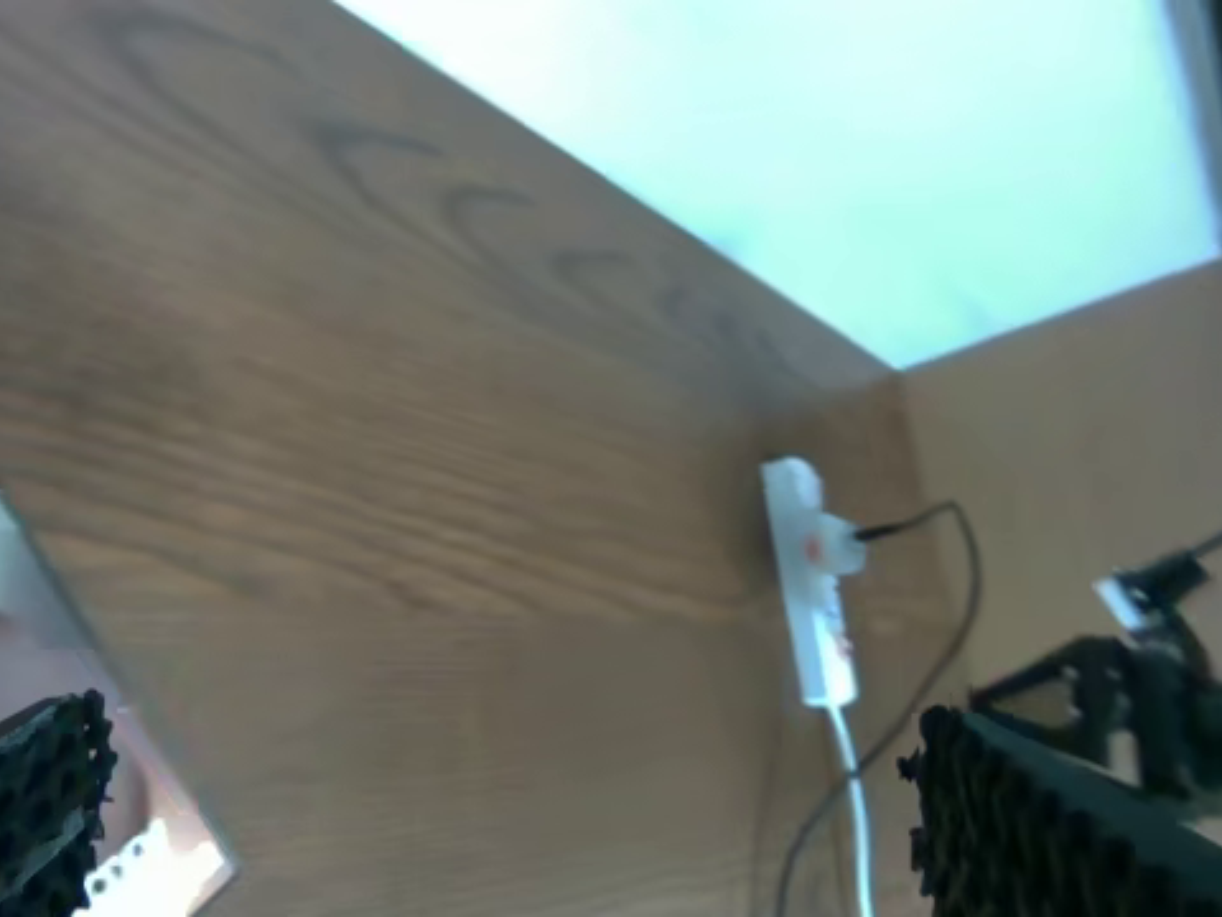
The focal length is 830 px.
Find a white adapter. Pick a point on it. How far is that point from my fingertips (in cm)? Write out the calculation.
Where the fingertips would meet: pixel (522, 753), depth: about 9.5 cm
White adapter: pixel (815, 546), depth: about 67.9 cm
Ahead = object depth - fingertip depth = 67.9 - 9.5 = 58.4 cm
Right of the fingertips: about 23.6 cm
Down from the fingertips: about 3.7 cm
Total distance = sqrt(ahead^2 + right^2 + down^2) = sqrt(58.4^2 + 23.6^2 + 3.7^2) = 63.1 cm
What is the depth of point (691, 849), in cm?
51.4
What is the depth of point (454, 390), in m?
0.47
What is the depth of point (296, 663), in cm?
35.2
